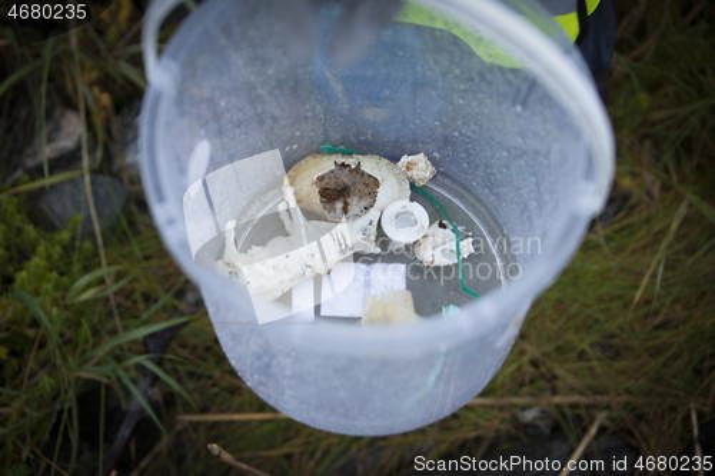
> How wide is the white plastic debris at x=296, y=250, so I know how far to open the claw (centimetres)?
~5.5cm.
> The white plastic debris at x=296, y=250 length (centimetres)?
~10.0cm.
